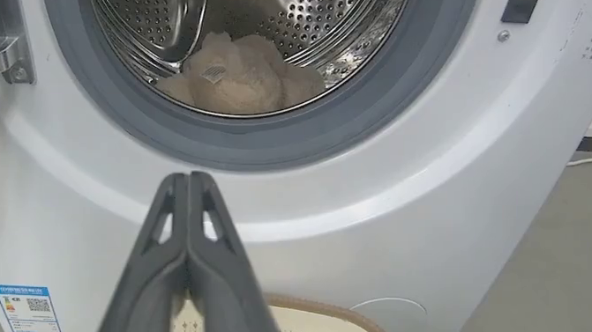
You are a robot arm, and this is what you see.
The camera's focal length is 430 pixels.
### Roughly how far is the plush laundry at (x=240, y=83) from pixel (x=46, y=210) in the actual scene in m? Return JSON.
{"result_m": 0.278}

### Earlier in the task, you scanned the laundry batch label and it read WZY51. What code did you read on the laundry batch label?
WZY51

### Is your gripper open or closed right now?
Closed

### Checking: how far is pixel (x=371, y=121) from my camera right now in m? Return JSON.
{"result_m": 0.419}

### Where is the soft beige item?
It is inside the drum of the washing machine.

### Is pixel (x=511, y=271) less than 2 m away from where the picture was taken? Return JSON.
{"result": true}

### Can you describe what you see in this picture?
A gray gripper is in front of a front-loading washing machine whose metal drum holds a soft beige item, with the rim of a light-colored object at the bottom of the view.

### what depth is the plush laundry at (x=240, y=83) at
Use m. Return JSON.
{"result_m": 0.547}

